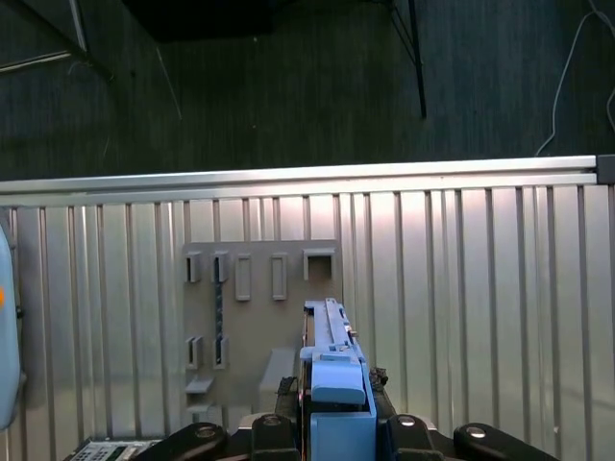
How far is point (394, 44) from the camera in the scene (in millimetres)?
1307

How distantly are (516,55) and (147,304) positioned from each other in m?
1.426

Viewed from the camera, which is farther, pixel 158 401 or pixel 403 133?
pixel 403 133

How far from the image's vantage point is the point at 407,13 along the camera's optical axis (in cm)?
129.0

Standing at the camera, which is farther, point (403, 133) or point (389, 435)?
point (403, 133)

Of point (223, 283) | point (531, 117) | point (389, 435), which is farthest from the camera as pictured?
point (531, 117)

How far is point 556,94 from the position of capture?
130.4cm

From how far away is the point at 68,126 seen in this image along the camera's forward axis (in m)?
1.339

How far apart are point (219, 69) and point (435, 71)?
0.752 metres

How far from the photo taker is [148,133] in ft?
4.371

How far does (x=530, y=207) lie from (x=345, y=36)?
1062 millimetres

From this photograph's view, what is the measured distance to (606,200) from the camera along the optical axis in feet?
1.602

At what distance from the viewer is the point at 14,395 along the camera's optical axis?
18.66 inches

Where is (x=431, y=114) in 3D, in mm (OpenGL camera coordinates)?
(428, 415, -1306)

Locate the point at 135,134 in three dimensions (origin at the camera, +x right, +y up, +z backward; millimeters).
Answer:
(-610, 353, -1333)

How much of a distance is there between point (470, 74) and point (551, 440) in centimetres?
118.1

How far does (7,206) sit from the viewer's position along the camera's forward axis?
507 mm

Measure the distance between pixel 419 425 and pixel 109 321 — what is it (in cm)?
50.2

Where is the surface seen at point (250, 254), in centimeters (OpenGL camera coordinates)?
(-7.4, -2.6, -48.9)

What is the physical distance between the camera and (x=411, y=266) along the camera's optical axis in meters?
0.496

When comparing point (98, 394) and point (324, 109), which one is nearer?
point (98, 394)

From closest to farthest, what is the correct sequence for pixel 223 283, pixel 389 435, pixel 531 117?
pixel 389 435 → pixel 223 283 → pixel 531 117

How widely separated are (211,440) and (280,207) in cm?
40.9
